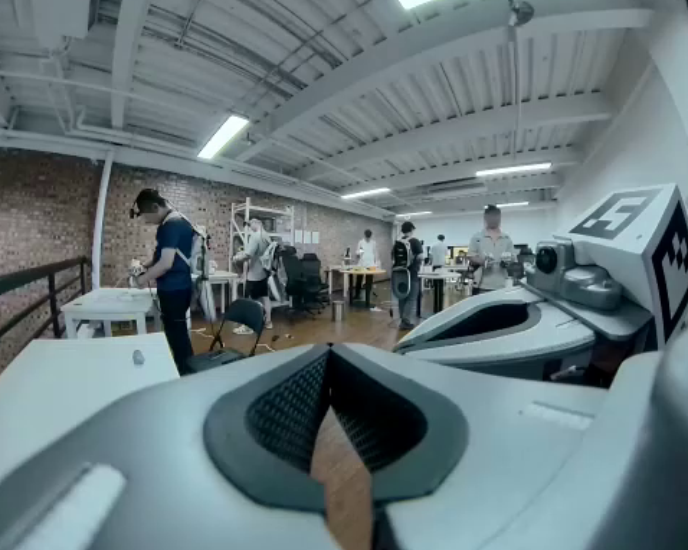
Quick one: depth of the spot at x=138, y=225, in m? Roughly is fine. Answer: 2.48 metres or so.
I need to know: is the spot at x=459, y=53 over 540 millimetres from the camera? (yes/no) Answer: Yes
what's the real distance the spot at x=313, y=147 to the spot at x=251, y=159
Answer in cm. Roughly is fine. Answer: Around 127 centimetres, point to point.
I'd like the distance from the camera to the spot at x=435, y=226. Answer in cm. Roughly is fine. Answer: It's 488 centimetres away.
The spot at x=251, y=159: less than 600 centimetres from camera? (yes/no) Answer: Yes
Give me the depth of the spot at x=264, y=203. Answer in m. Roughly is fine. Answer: Approximately 4.06 metres.
